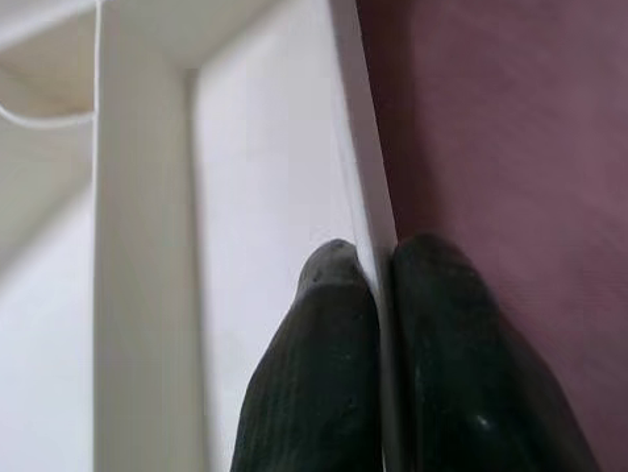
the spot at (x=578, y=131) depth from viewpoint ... 5 inches
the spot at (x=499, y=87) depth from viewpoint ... 6 inches
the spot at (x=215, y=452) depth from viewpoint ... 6 inches
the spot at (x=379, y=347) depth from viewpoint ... 3 inches
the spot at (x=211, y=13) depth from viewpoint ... 7 inches
